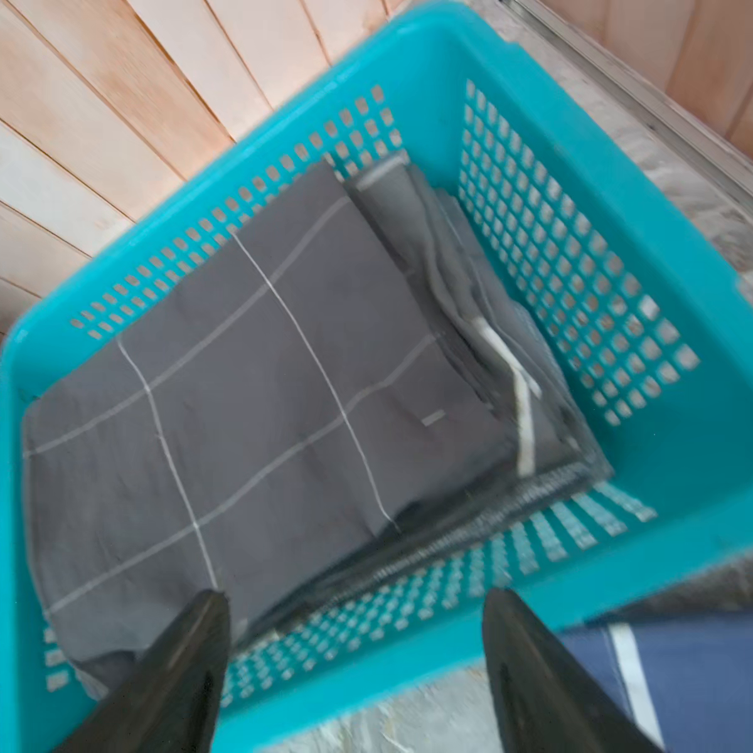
### Distance of the folded pillowcase at pixel (237, 403) from the gripper fingertips?
approx. 0.168m

### How much more must the gripper move forward for its fingers to be level with the basket at pixel (726, 455)?
approx. 0.051m

### Left of the end effector or right of it, where's the basket at pixel (726, 455)?
right

### Up or down from the gripper's aim in the wrist cam: how far to the basket at pixel (726, 455)?
0.003m up

